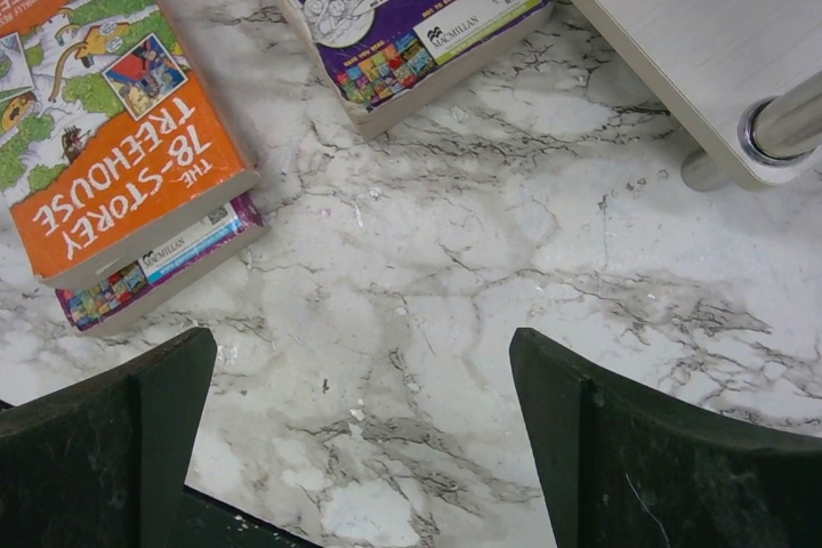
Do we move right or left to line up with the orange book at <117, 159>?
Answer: Left.
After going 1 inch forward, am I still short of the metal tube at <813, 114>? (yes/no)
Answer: Yes.
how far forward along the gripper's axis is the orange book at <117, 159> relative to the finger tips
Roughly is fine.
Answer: Around 6 inches.
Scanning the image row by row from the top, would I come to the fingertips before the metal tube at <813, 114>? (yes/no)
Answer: No.
